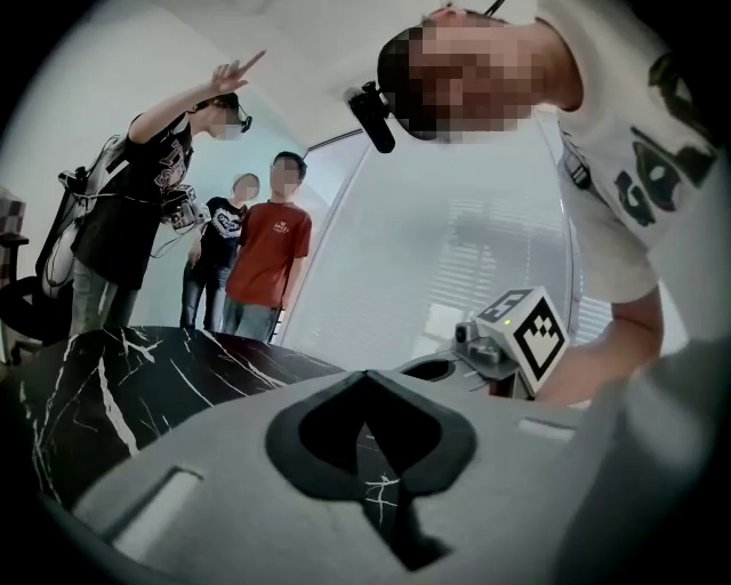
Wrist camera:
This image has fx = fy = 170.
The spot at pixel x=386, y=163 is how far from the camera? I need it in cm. ~83.9 centimetres
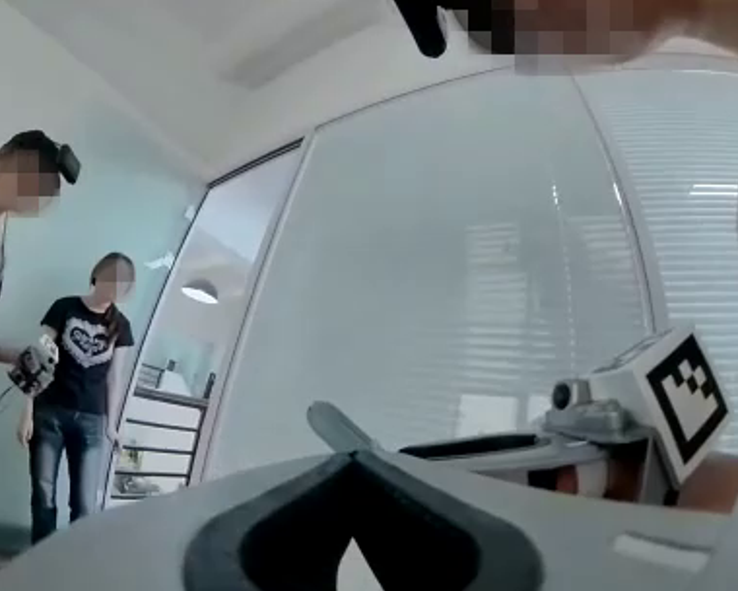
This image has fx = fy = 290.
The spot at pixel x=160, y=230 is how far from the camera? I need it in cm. ~153.4 centimetres
